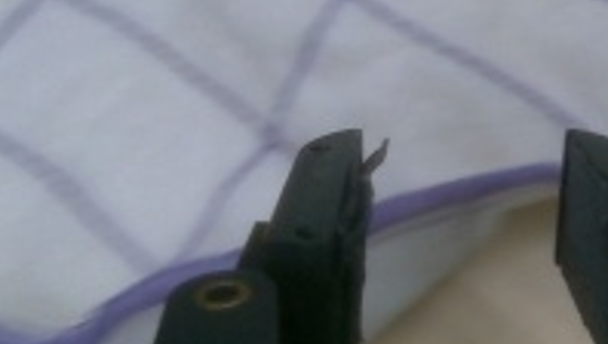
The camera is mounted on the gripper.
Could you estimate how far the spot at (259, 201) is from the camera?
17.8 centimetres

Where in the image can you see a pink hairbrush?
no pink hairbrush visible

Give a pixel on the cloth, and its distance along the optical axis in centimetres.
(133, 29), 20.7 centimetres

